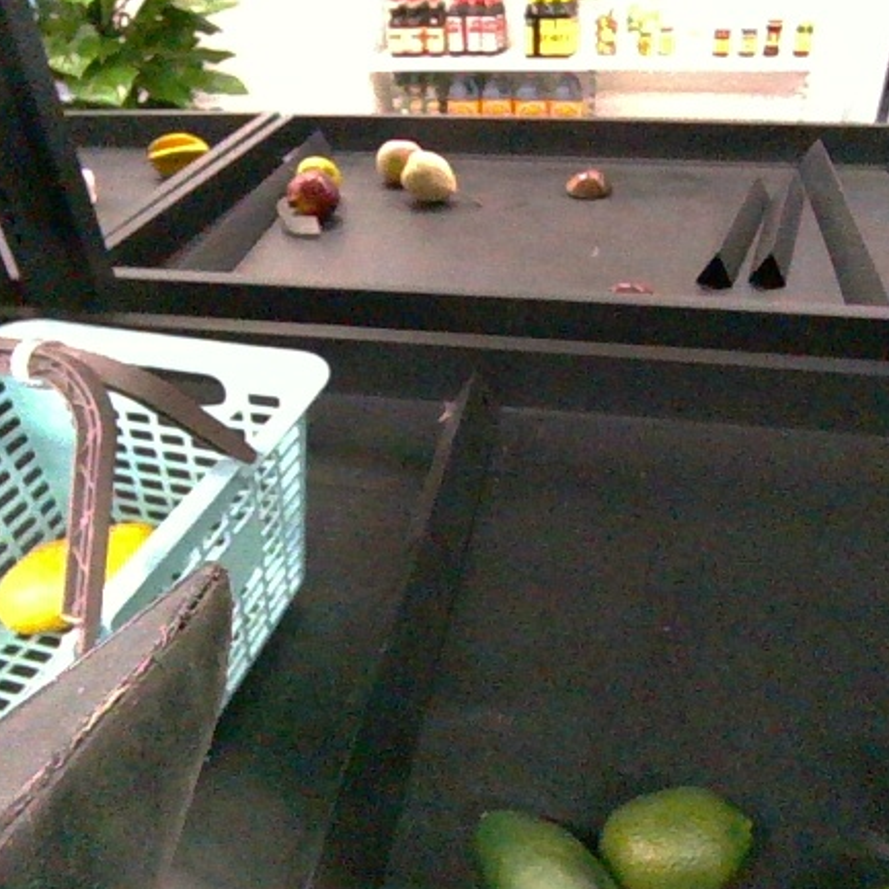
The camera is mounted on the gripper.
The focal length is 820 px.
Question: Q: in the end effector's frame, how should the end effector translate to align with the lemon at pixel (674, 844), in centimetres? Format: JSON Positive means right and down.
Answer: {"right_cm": 8, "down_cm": 34}

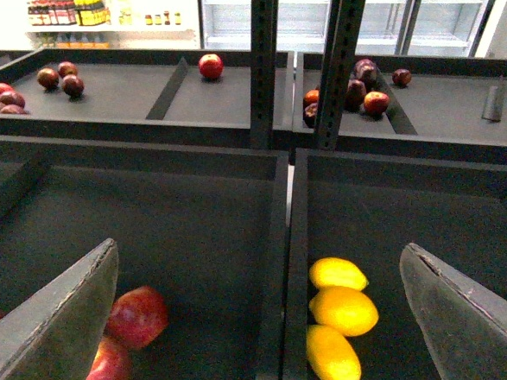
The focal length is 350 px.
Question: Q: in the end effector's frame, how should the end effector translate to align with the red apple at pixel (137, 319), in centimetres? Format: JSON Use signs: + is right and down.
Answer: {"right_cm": -13, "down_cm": 33}

